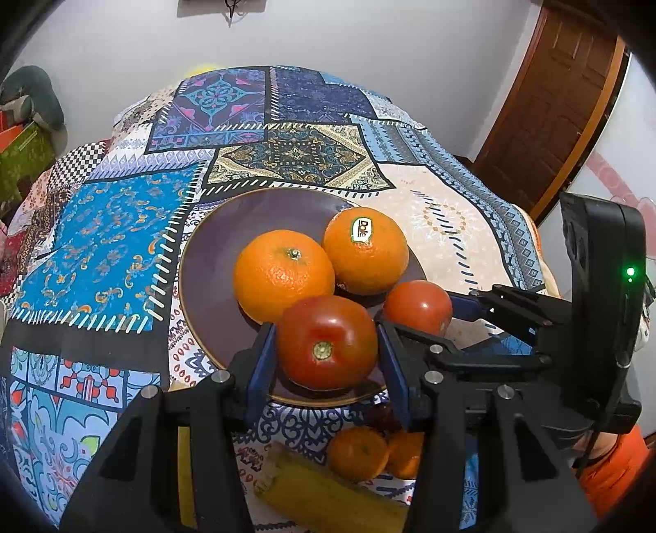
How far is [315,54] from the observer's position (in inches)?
38.13

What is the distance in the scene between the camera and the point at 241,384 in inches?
2.90

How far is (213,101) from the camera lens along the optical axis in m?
0.355

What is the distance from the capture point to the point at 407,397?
7.1cm

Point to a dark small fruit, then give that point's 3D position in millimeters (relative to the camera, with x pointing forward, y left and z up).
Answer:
[379,416], at (133, -31, -94)

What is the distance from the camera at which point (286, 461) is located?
0.091m

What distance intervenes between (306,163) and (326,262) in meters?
0.225

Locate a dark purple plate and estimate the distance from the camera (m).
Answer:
[205,295], 0.152 m

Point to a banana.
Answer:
[324,496]

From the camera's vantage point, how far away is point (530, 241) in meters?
0.269

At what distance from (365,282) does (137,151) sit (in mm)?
400

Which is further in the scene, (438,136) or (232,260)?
(438,136)

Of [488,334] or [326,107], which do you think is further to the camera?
[326,107]

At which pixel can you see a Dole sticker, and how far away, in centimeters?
(362, 230), 16.4 centimeters

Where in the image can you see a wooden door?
(562, 94)

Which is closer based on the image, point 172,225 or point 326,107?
point 172,225

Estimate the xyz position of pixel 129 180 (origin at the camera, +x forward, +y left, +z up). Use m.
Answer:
(0.268, 0.293, 0.123)

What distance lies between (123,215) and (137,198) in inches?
1.73

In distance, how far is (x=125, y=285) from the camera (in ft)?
0.490

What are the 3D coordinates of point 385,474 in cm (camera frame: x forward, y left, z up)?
(11.4, -3.5, -13.1)

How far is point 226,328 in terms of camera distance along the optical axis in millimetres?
146

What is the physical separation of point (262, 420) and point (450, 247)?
9.28 inches

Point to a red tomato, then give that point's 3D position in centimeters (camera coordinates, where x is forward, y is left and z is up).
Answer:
(328, 345), at (10.2, 0.0, -3.4)
